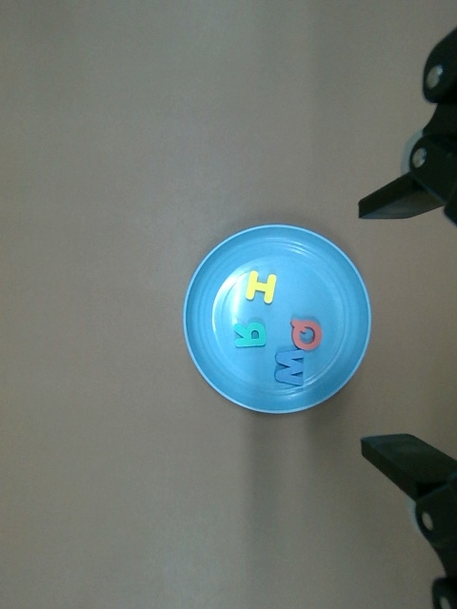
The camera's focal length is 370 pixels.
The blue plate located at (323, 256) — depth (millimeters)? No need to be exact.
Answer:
398
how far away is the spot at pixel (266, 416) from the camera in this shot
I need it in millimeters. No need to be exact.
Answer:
403
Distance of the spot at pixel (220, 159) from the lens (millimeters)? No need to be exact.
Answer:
417
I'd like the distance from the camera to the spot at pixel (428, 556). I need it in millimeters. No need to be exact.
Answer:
396
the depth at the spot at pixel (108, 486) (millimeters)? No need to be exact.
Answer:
398
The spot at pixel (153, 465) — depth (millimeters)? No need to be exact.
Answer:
400
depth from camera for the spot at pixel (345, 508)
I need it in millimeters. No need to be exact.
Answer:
398
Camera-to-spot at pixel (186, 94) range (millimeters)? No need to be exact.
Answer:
420
